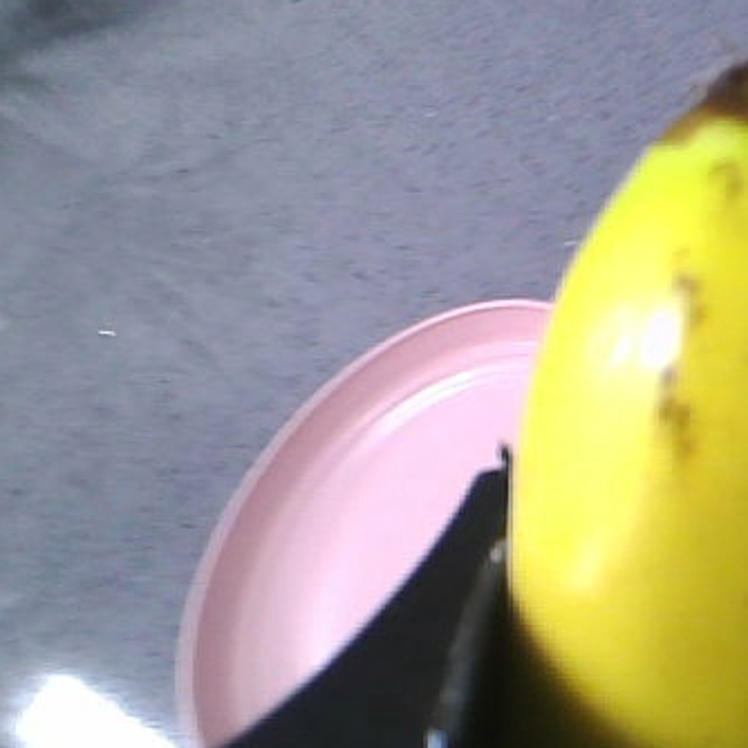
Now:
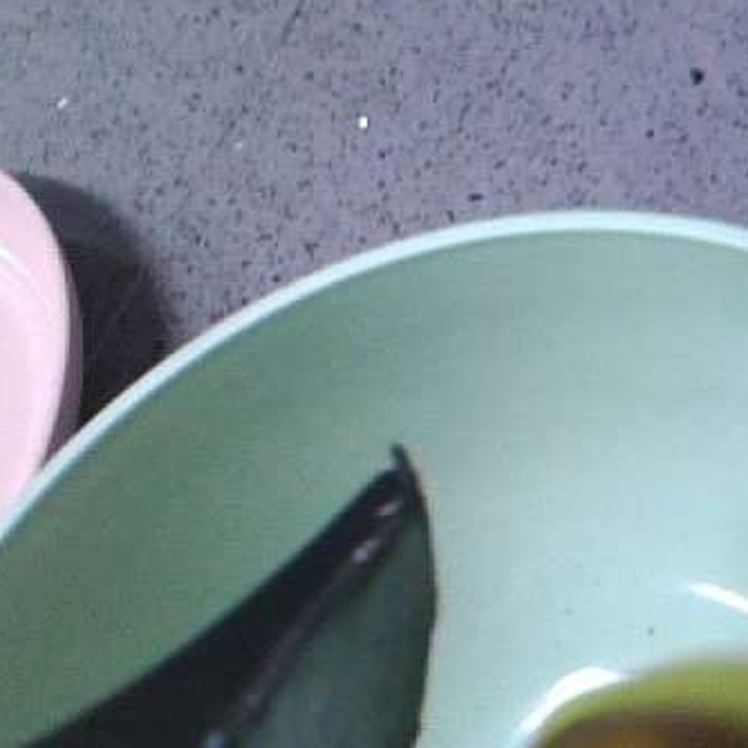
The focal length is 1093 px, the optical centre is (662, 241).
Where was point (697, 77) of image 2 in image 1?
out of view
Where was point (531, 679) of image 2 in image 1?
out of view
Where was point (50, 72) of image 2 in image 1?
hidden
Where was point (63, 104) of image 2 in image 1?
hidden
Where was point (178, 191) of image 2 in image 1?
hidden
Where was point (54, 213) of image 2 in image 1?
hidden
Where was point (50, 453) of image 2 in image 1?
hidden
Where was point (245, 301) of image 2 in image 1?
out of view
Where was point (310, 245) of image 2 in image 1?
out of view
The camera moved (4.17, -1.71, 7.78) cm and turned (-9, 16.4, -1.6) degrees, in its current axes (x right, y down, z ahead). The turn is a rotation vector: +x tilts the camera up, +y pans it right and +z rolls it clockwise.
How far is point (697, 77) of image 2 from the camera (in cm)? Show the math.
Same point in image 1: out of view, so can't triangulate
Depth ≈ 31.1 cm
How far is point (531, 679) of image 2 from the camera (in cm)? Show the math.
Same point in image 1: out of view, so can't triangulate
Depth ≈ 22.2 cm
